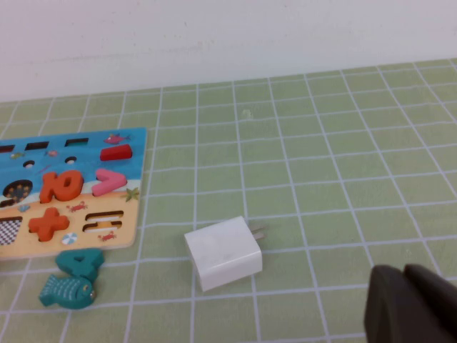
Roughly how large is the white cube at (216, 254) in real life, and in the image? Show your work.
Physical size ~ 5.2 cm
Edge pixels: (193, 263), (255, 241)
Apparent size = sqrt((255 - 193)**2 + (263 - 241)**2) = 66 px
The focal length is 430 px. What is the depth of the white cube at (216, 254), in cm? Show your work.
Depth = focal length * physical size / apparent size = 430 * 5.2 / 66 = 33.9 cm
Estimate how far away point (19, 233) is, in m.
0.398
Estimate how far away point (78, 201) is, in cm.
42.2
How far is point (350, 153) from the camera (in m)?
0.452
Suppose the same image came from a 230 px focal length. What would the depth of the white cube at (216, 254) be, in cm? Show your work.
Depth = focal length * physical size / apparent size = 230 * 5.2 / 66 = 18.1 cm
